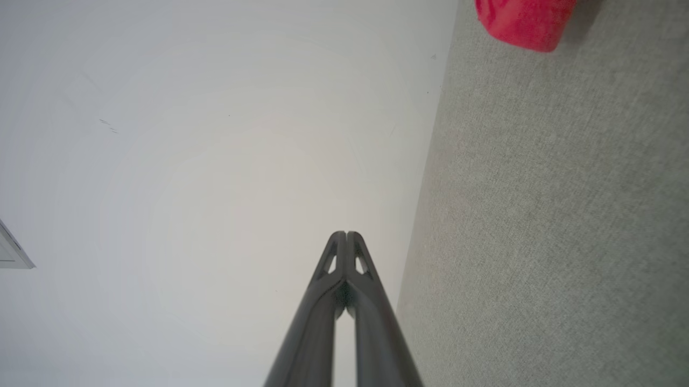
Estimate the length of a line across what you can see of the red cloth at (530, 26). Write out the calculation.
True size: about 3.8 cm
Opposite edges: (484, 26), (564, 26)
Size in pixels = 564 - 484 = 80 px
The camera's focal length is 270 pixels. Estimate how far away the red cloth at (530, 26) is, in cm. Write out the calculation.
Depth = focal length * true size / size in pixels = 270 * 3.8 / 80 = 12.8 cm
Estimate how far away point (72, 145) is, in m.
0.543
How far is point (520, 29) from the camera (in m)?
0.127
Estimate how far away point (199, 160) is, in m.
0.578
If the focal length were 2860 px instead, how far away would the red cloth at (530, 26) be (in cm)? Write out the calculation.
Depth = focal length * true size / size in pixels = 2860 * 3.8 / 80 = 135.8 cm
